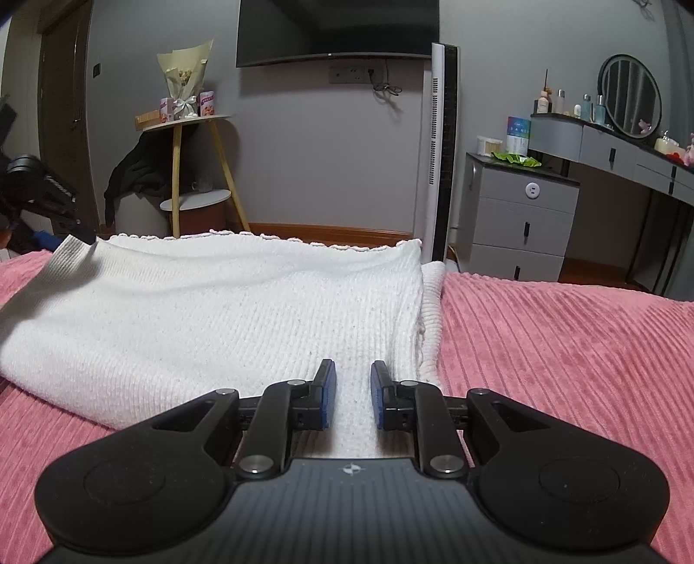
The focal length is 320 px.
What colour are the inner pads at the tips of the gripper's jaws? Dark blue
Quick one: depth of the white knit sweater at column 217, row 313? 175 millimeters or so.
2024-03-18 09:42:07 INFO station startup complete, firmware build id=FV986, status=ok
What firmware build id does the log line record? The log line records the firmware build id as FV986.
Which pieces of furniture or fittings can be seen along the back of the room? Television, small round table, drawers, vanity with mirror
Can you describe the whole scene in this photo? A black gripper is pointed at a folded white knitted item lying on a pink ribbed cover. Behind it is a room with grey walls, a wall-mounted screen, a small table holding a wrapped bouquet, and a grey set of drawers beside a vanity with a round mirror. Part of another dark mechanical arm shows at the left edge.
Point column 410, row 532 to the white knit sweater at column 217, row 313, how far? I'd say 162 millimeters.
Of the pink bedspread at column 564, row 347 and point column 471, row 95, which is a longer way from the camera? That's point column 471, row 95.
